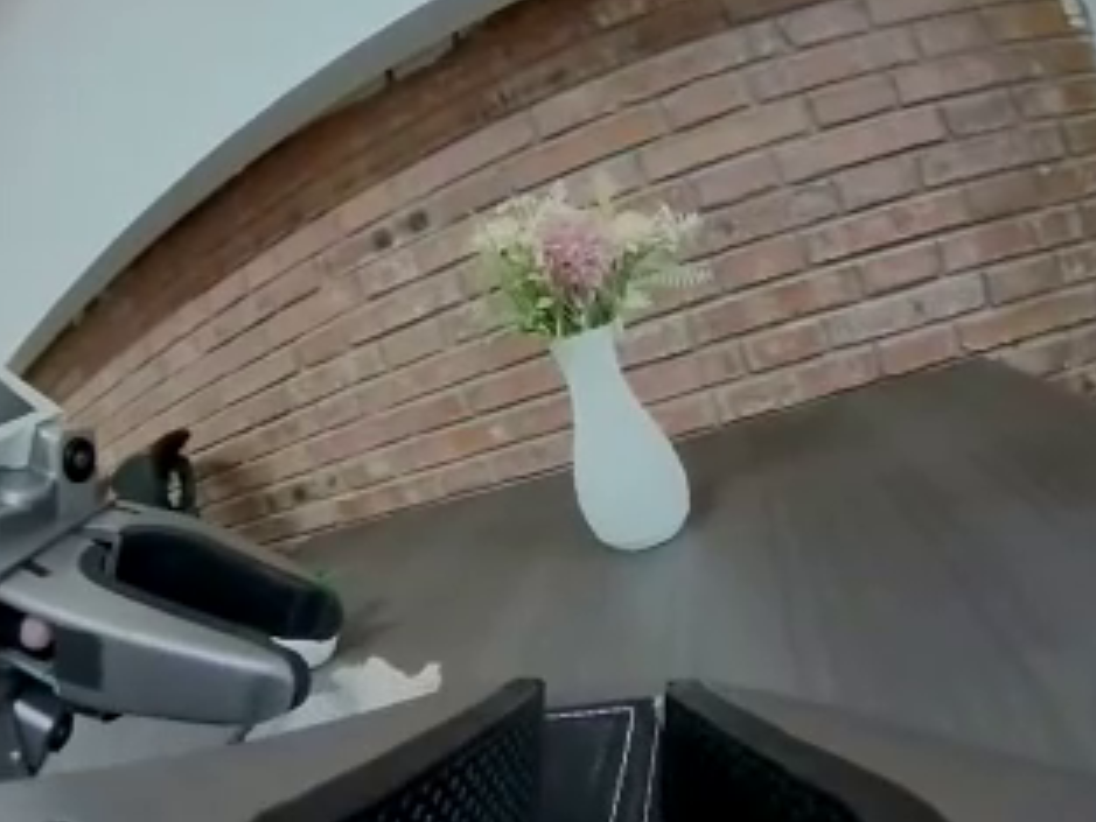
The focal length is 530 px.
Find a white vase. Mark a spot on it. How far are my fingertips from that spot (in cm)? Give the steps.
Where the fingertips would meet: pixel (570, 674), depth ≈ 10.7 cm
White vase: pixel (628, 473), depth ≈ 46.5 cm
Forward = object depth - fingertip depth = 46.5 - 10.7 = 35.8 cm
Right of the fingertips ≈ 2.9 cm
Down from the fingertips ≈ -1.1 cm
Total distance = √(forward² + right² + down²) = √(35.8² + 2.9² + (-1.1)²) = 35.9 cm
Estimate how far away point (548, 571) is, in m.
0.50
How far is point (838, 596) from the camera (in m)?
0.32
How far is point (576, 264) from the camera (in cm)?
38.1
